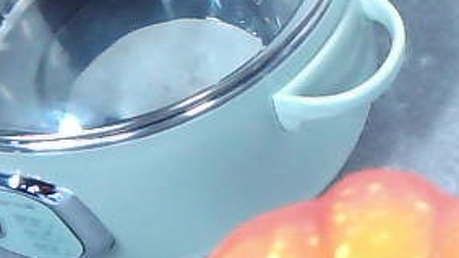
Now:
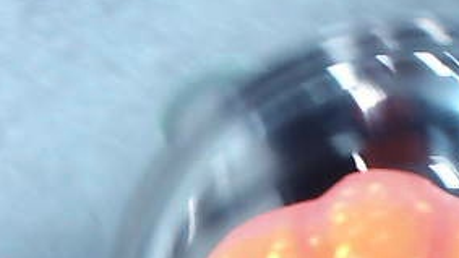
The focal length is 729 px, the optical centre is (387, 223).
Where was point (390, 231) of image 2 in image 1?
moved
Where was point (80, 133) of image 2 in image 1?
out of view
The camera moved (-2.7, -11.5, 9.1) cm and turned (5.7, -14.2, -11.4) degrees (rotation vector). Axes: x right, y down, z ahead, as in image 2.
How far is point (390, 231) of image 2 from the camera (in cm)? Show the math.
Match in image 1: it moved, so can't triangulate
Depth ≈ 9.5 cm
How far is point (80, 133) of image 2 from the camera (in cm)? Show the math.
Match in image 1: out of view, so can't triangulate
Depth ≈ 53.6 cm
